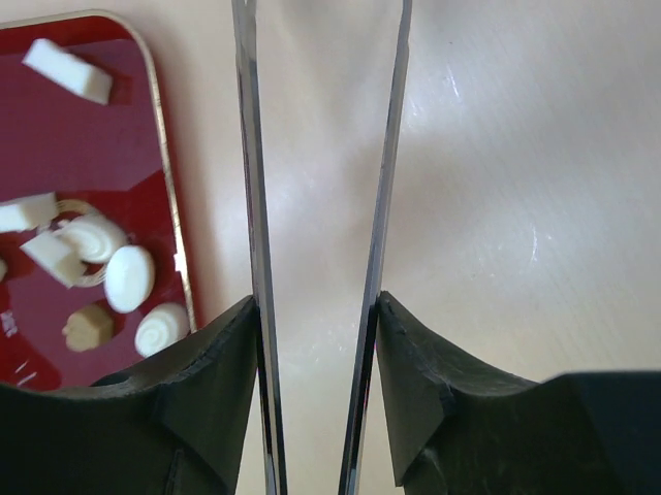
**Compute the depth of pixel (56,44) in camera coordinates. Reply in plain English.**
About 20.8 cm from the camera.

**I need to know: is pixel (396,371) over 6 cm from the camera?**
yes

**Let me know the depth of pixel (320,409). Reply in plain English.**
25.4 cm.

